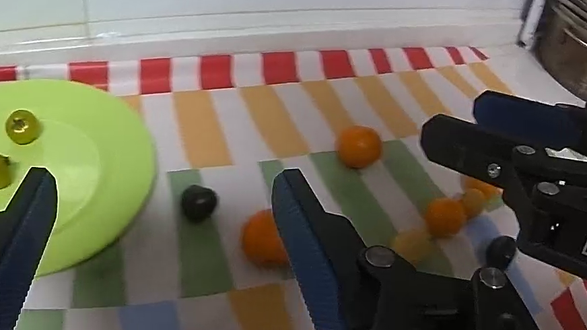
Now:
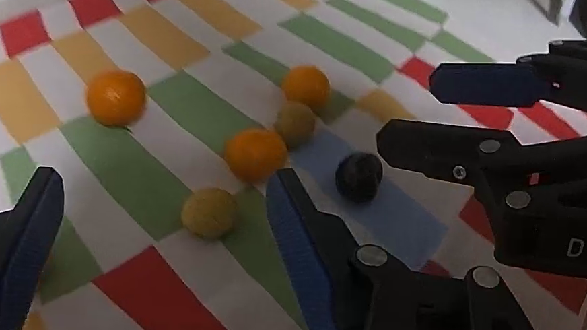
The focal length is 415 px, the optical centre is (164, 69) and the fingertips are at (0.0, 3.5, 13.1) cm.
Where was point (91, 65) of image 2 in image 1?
[334, 112]
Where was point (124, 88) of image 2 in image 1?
[370, 141]
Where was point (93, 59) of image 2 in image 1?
[335, 107]
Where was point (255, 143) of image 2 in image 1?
[450, 209]
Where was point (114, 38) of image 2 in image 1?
[350, 95]
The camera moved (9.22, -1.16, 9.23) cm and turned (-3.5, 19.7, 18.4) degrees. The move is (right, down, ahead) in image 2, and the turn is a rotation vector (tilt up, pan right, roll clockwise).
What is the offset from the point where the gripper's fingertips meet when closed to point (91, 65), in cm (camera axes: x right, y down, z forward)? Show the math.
Same point in image 1: (334, 112)
Lens distortion: too large to triangulate
Depth: about 34.0 cm
Right of the camera = (x - centre x) * depth / focal length = (91 - 164) * 34.0 / 415 = -6.0 cm
Down from the camera = (y - centre y) * depth / focal length = (65 - 69) * 34.0 / 415 = -0.3 cm
From the fingertips = (right, down, depth) - fingertips = (-6.0, -0.3, 34.0) - (0.0, 3.5, 13.1) = (-6.0, -3.8, 20.9) cm
Would the fingertips close on that exact spot? no
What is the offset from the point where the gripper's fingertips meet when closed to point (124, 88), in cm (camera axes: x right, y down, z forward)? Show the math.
Same point in image 1: (370, 141)
Lens distortion: too large to triangulate
Depth: about 26.6 cm
Right of the camera = (x - centre x) * depth / focal length = (124 - 164) * 26.6 / 415 = -2.6 cm
Down from the camera = (y - centre y) * depth / focal length = (88 - 69) * 26.6 / 415 = 1.2 cm
From the fingertips = (right, down, depth) - fingertips = (-2.6, 1.2, 26.6) - (0.0, 3.5, 13.1) = (-2.6, -2.3, 13.5) cm
Would the fingertips close on that exact spot? no
